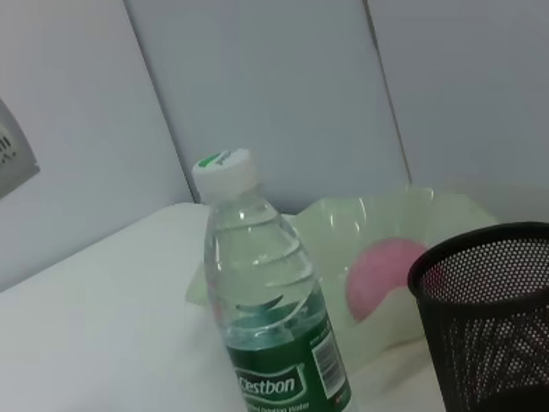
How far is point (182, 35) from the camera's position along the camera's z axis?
0.915 meters

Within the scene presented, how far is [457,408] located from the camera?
40.4 centimetres

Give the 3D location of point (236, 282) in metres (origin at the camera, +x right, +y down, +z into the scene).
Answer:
(-0.019, 0.040, 0.434)

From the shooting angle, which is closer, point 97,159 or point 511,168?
point 511,168

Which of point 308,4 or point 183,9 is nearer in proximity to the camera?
point 308,4

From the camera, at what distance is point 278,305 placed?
0.432 meters

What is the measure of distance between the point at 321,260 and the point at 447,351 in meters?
0.297

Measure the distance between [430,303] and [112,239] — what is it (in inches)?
25.47

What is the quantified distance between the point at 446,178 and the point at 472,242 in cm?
26.8

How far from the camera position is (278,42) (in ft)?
2.601

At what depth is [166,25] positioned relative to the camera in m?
0.932

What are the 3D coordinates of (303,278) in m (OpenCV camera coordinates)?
(0.015, 0.038, 0.437)

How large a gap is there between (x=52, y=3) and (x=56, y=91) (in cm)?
9.4

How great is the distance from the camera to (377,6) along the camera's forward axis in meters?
0.675

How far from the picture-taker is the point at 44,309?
2.703 ft

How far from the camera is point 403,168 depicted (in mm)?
734
